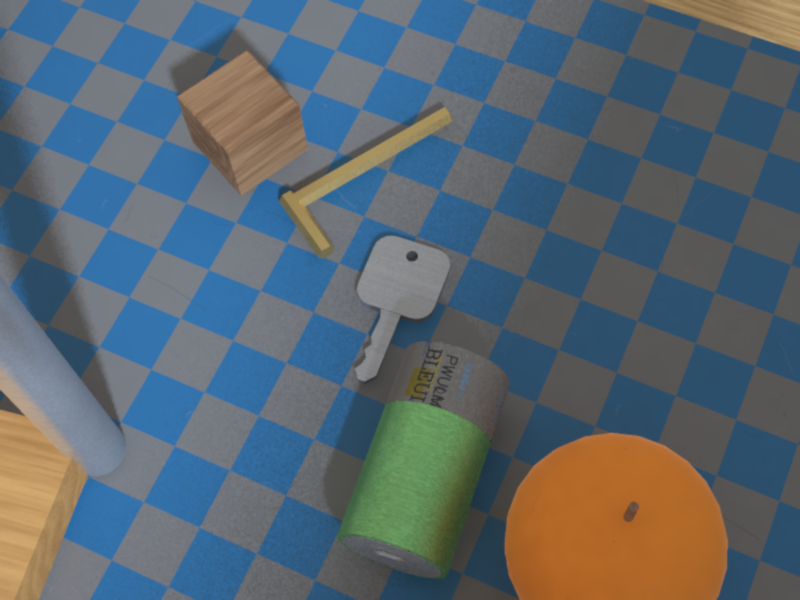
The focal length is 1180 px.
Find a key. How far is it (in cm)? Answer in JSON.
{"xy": [398, 292], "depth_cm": 38.4}
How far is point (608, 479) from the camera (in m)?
0.303
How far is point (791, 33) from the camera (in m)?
1.397
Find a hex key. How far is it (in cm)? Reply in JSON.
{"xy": [348, 173], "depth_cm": 40.2}
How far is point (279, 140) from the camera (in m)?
0.395
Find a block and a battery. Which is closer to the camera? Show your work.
Block: at (244, 122), depth ≈ 38.4 cm
Battery: at (425, 460), depth ≈ 32.9 cm
Depths: 32.9 < 38.4
Closer: battery
